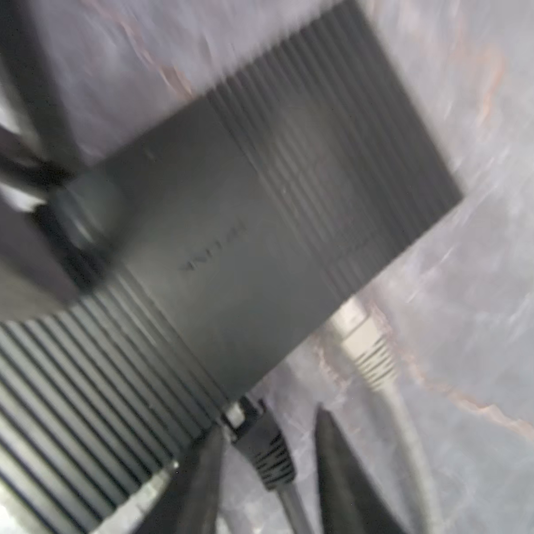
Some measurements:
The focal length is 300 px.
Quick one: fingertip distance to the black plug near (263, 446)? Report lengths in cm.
Approximately 0.6 centimetres.

